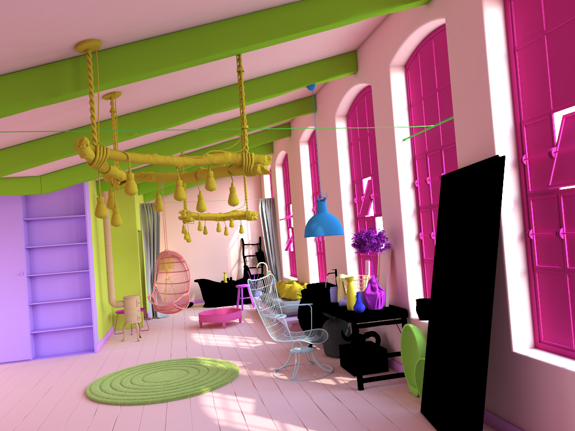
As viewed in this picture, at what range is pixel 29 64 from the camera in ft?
12.5

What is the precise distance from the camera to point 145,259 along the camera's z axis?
12.0 metres

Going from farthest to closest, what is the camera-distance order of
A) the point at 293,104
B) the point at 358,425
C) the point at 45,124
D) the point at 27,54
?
the point at 293,104 → the point at 45,124 → the point at 358,425 → the point at 27,54

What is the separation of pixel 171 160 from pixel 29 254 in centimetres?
571

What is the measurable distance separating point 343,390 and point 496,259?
2600 mm

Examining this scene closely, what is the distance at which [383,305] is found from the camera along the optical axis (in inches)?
226

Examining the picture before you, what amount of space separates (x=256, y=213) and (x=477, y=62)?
635 cm

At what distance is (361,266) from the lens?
7595 millimetres

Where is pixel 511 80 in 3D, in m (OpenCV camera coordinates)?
(1.79, -1.12, 3.98)

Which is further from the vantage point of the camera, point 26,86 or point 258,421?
point 258,421

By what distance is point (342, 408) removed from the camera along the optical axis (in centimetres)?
489

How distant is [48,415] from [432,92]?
5359 mm

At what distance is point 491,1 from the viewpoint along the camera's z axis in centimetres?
398

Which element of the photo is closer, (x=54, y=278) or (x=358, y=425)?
(x=358, y=425)

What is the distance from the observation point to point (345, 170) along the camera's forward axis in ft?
25.2

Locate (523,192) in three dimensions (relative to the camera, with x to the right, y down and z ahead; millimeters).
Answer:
(1861, -225, 3935)

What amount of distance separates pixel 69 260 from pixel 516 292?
7.27 meters

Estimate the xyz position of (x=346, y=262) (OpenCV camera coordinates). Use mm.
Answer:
(900, 631, 7640)

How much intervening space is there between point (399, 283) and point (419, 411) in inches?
61.7

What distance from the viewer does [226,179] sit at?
569 inches

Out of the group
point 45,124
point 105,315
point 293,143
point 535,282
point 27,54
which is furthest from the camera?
point 293,143

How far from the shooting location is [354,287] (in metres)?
6.25

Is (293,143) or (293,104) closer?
(293,104)
